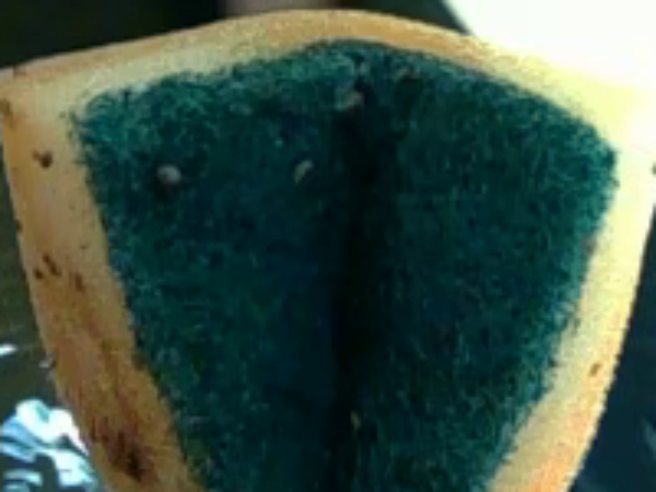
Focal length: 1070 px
> Depth estimate for point column 57, row 47, please. (Unit: cm) A rough figure will do.
19 centimeters
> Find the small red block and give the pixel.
This image doesn't seem to have a small red block in it.
> In terms of distance to the camera, which is greater: point column 21, row 27 or point column 365, row 323?
point column 21, row 27
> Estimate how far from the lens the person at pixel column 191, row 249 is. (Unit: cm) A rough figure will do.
I can't spot any person.
